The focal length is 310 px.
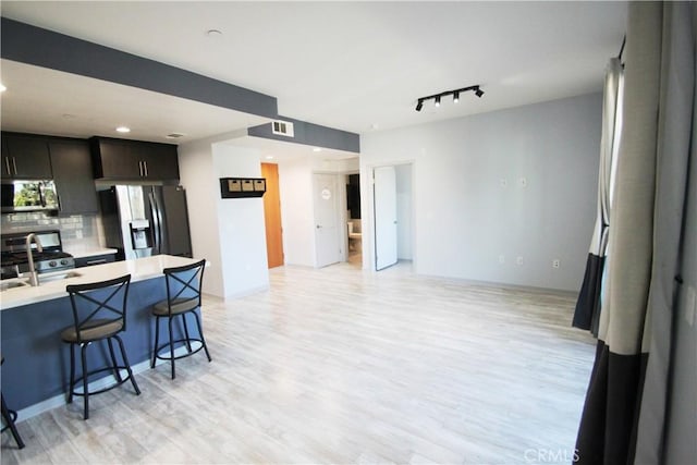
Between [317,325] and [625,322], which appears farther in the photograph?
[317,325]

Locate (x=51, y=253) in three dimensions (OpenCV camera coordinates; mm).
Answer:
(-3836, 267, 4023)

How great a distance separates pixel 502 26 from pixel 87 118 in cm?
410

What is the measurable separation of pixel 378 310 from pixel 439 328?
36.3 inches

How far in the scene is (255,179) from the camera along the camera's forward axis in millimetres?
5098

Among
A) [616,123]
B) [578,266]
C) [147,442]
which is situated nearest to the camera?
[147,442]

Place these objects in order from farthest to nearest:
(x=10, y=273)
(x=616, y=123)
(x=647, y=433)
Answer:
(x=10, y=273), (x=616, y=123), (x=647, y=433)

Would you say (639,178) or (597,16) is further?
(597,16)

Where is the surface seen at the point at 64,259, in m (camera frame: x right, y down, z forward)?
(-3.57, 0.34, 3.92)

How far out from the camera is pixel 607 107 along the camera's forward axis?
287cm

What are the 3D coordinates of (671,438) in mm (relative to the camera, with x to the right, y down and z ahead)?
(1076, 686, 1037)

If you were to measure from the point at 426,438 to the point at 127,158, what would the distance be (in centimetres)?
506

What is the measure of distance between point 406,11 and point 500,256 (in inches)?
159

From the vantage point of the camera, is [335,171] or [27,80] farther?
[335,171]

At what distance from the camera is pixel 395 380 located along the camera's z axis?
264 centimetres

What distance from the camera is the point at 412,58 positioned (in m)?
2.85

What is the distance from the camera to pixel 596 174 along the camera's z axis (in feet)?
13.8

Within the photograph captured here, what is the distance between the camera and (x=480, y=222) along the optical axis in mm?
5160

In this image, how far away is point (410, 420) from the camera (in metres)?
2.16

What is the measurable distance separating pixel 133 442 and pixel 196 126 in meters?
3.33

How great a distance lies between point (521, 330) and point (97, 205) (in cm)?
583

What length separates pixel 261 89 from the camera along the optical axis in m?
3.42

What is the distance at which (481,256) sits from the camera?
5215 millimetres
